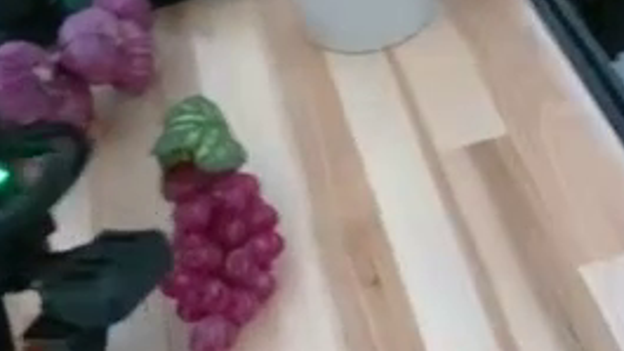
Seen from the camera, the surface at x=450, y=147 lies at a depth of 18.7 inches.
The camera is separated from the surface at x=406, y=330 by 15.5 inches.
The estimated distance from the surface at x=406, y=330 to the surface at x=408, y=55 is 8.4 inches.
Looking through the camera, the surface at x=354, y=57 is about 21.4 inches away.
